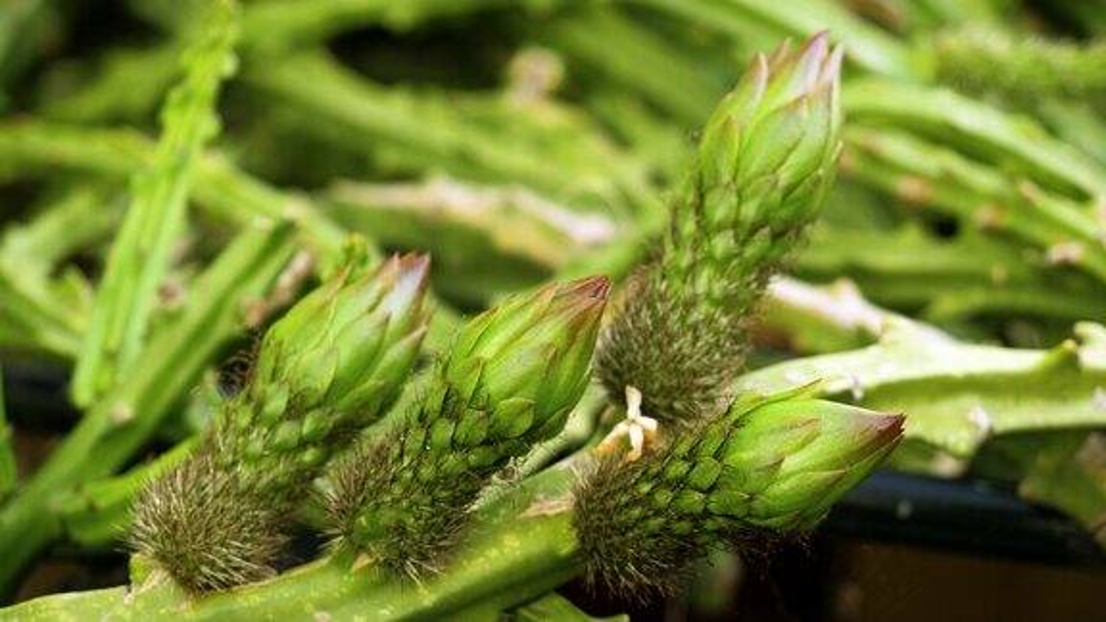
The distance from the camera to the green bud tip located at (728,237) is 50.9 centimetres.
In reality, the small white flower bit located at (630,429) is 0.8 centimetres wide.
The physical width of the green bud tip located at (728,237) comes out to 2.7 centimetres.
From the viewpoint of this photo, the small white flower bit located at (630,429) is 47.6 centimetres away.
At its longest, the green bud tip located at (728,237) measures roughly 9.0 centimetres.
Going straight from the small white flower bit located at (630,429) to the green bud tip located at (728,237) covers 5.6 centimetres.
